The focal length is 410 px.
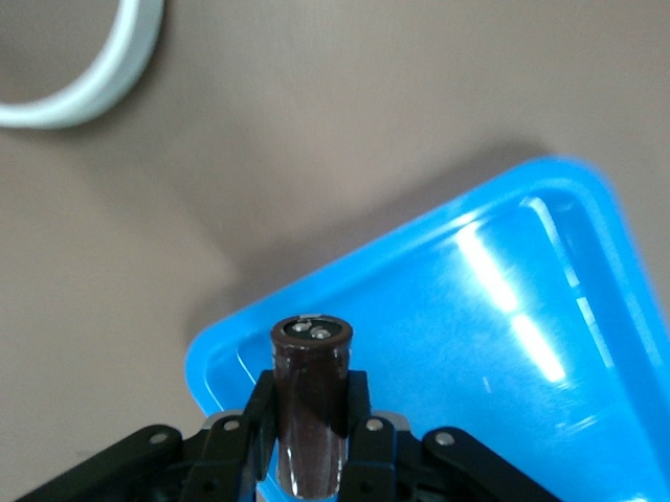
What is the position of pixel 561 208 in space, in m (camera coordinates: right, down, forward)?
(0.124, -0.026, 0.224)

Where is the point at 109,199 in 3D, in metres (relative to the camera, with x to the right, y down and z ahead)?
(-0.142, -0.035, 0.251)

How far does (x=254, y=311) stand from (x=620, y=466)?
0.873 feet

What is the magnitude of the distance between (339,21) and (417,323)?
0.18 metres

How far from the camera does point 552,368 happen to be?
25.8cm

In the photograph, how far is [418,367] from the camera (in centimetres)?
26.2

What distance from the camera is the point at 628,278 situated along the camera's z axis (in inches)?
8.36

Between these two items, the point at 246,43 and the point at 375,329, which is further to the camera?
the point at 375,329

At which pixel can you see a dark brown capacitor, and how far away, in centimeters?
(311, 403), 14.1 centimeters

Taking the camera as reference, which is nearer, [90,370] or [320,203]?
[320,203]

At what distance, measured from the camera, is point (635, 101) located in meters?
0.22

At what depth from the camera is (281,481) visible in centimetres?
15.6

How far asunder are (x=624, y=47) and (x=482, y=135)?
84 mm

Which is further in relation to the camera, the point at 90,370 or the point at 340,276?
the point at 90,370

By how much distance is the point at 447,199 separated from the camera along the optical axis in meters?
0.24

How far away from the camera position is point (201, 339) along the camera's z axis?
0.23 meters

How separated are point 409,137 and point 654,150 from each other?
13.7 cm

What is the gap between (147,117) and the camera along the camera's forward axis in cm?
23.7
